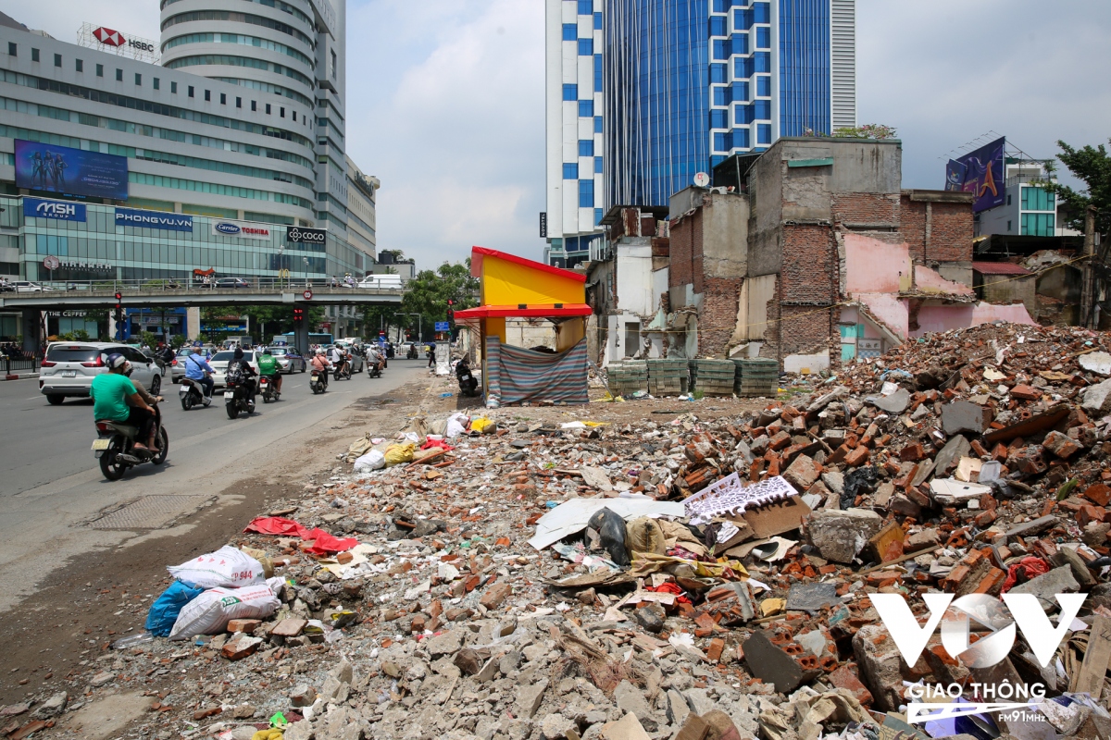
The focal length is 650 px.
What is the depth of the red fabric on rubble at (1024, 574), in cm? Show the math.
Opposite edges: (1000, 591), (1050, 566)
Actual span ≈ 36.0 cm
Span in pixels = √((1050 − 1000)² + (591 − 566)²) = 56 px
Distance from the camera = focal length × actual span / span in pixels = 650 × 36.0 / 56 = 417.9 cm
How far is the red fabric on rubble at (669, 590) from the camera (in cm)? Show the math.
Opposite edges: (650, 599), (683, 590)
Actual span ≈ 24.4 cm
Span in pixels = √((683 − 650)² + (599 − 590)²) = 34 px
Distance from the camera = focal length × actual span / span in pixels = 650 × 24.4 / 34 = 466.5 cm
